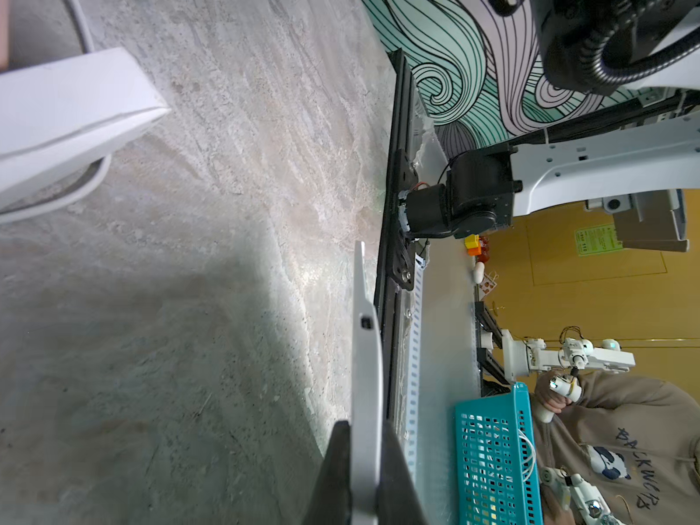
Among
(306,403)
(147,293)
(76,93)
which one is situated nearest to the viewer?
(76,93)

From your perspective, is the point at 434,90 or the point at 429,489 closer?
the point at 429,489

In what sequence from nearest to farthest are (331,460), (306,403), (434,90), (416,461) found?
(331,460)
(306,403)
(416,461)
(434,90)

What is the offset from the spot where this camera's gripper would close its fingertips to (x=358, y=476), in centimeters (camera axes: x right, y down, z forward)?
(-0.2, -0.6, -2.8)

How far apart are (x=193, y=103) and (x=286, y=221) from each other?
0.306 feet

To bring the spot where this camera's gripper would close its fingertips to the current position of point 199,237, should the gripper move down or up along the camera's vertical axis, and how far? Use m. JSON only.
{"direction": "up", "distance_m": 0.066}

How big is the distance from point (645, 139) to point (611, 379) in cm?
78.5

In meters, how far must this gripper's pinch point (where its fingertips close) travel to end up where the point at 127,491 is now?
0.121

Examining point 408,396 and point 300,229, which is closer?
point 300,229

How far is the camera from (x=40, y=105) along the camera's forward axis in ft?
0.327

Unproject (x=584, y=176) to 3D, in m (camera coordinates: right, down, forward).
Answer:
(0.240, -0.082, 0.293)

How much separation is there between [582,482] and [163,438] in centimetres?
90.9

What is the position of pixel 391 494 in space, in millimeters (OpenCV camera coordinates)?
(9, 48, 64)

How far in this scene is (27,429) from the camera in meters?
0.114

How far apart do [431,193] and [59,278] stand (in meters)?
0.357

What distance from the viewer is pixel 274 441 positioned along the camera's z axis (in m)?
0.201

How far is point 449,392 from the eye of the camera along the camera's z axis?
19.97 inches

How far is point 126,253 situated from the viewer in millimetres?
147

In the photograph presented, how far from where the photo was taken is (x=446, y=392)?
0.491 meters

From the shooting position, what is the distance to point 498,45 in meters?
0.508

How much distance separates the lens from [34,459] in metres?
0.115

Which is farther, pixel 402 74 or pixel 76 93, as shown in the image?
pixel 402 74

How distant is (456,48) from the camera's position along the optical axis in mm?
521

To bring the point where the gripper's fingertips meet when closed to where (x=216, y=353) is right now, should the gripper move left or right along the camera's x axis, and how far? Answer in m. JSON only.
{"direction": "left", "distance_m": 0.082}

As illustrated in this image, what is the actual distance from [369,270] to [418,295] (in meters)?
0.136

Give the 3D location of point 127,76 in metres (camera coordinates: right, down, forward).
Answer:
(-0.088, -0.069, 0.121)

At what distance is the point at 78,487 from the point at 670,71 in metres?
0.389
